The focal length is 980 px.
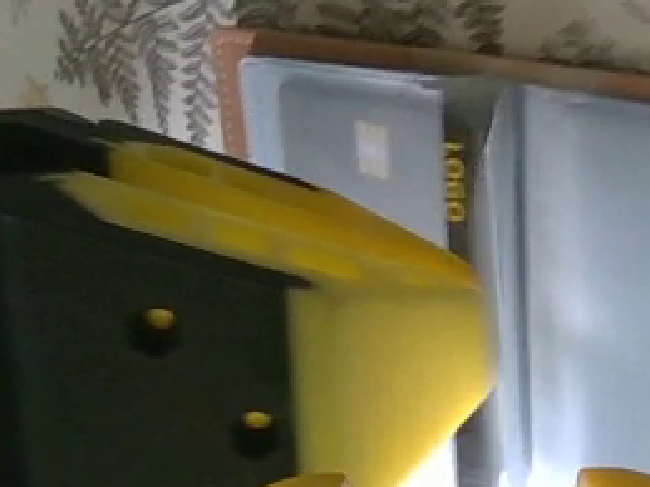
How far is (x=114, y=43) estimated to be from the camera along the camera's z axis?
26.2 centimetres

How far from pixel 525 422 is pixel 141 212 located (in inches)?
3.80

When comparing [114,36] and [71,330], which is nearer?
[71,330]

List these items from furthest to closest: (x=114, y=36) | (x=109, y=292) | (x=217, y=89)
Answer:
(x=114, y=36) → (x=217, y=89) → (x=109, y=292)

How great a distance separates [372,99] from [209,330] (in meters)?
0.080

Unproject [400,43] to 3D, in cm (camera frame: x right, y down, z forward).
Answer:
(1.5, -3.9, 19.1)

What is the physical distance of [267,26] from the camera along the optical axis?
218 millimetres

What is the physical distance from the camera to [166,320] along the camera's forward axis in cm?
12.0

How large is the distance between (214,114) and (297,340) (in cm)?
13.1

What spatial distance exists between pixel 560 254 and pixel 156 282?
0.077 m

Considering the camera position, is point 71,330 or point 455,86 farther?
point 455,86

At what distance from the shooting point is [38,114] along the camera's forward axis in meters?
0.161

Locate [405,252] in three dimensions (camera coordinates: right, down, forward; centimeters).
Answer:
(1.3, 0.1, 15.2)

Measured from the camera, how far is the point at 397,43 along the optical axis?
0.192 metres

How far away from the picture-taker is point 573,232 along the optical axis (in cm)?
16.3

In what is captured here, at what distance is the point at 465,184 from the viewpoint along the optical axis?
178mm

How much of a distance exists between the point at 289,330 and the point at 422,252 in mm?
42

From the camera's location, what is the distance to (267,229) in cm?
14.0

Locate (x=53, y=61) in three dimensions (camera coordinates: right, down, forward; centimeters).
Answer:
(-7.6, -5.2, 28.7)

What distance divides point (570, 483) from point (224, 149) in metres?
0.110

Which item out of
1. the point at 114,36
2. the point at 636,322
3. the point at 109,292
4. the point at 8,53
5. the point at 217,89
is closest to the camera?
the point at 109,292

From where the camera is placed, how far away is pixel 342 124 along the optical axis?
19.5 cm

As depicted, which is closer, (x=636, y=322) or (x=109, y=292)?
(x=109, y=292)
